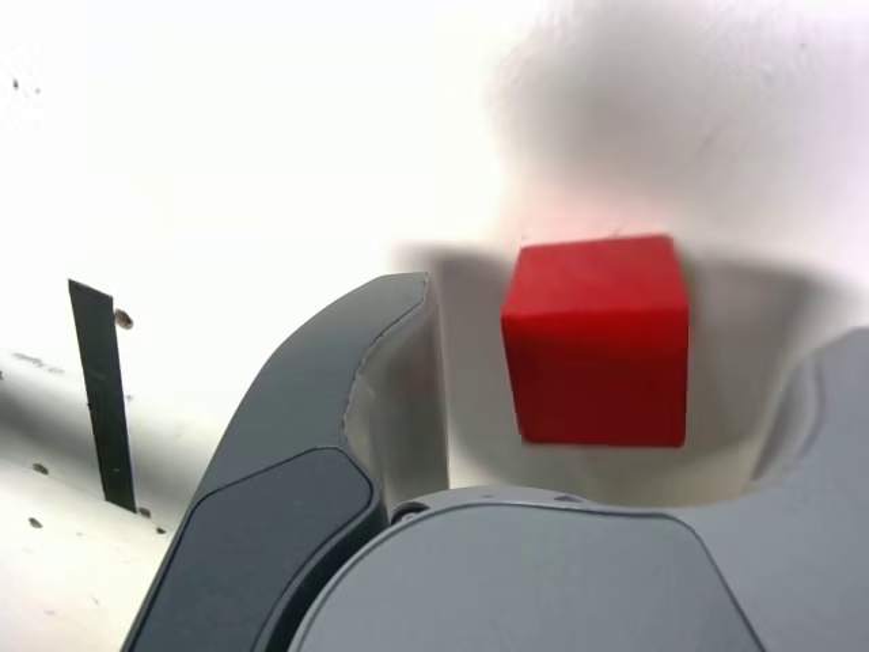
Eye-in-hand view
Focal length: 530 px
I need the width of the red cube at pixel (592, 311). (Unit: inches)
1.5 inches
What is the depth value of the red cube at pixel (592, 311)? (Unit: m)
0.114 metres
